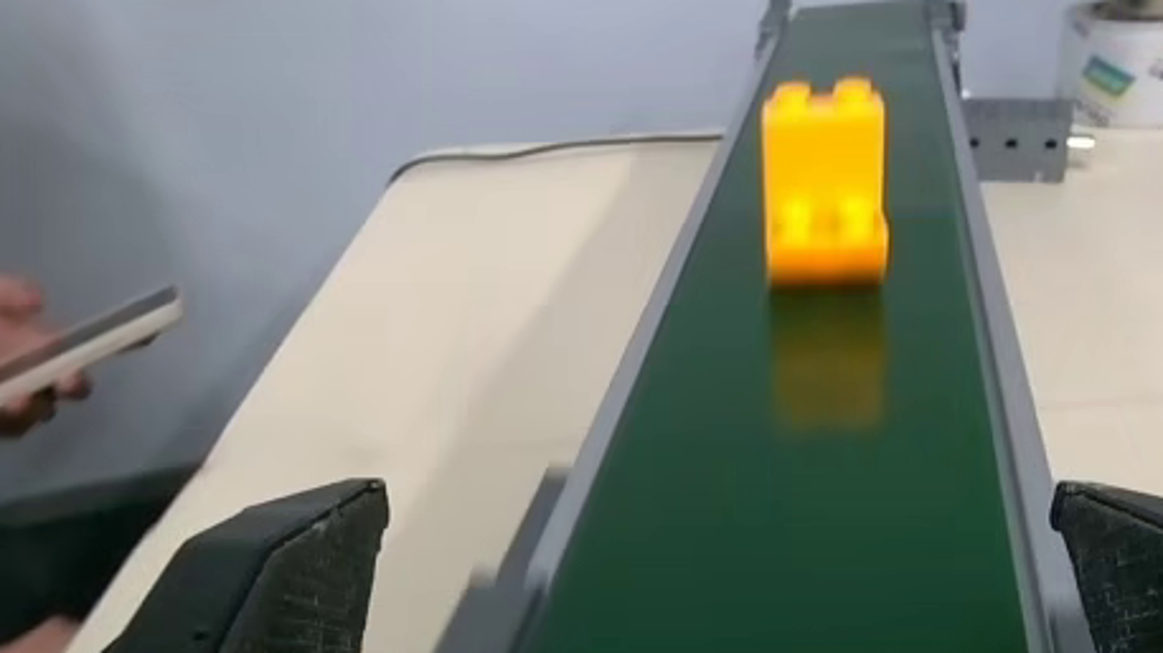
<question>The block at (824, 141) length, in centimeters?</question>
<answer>4.7</answer>
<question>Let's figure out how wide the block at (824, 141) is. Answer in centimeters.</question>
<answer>2.8</answer>
